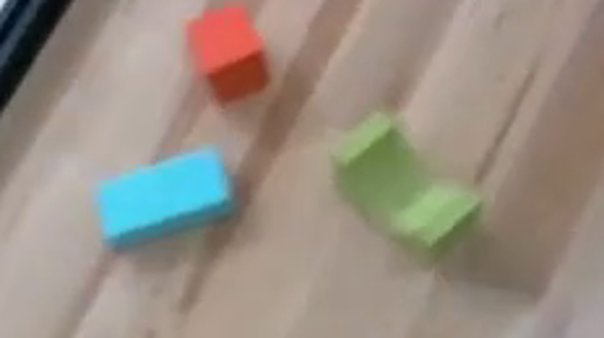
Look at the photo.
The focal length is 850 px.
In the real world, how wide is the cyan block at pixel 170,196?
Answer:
about 32 millimeters
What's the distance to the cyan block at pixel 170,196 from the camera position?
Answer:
about 384 millimeters
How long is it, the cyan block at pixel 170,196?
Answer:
about 62 millimeters
